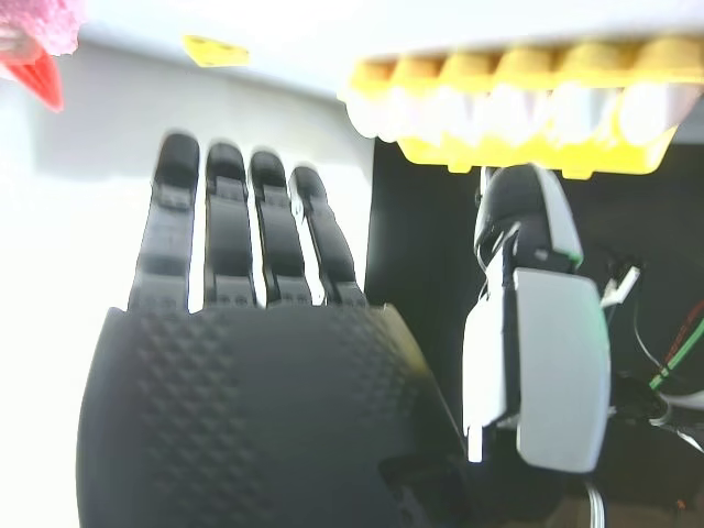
What's the distance to the point at (425, 72) from the camera position?
0.268 m
Can you tell how far the point at (592, 95) is from the camera?
0.220 m
How much distance separates the camera from the point at (230, 55)?
0.285 m
Tell me which of the point at (487, 70) and the point at (128, 73) is more distant from the lens.
the point at (128, 73)
Would you say the point at (47, 153) lies more than 0.2 m from where the camera is? Write 1 for yes and 0 for no.
1
How much distance separates the camera from the point at (56, 130)?
0.295 m
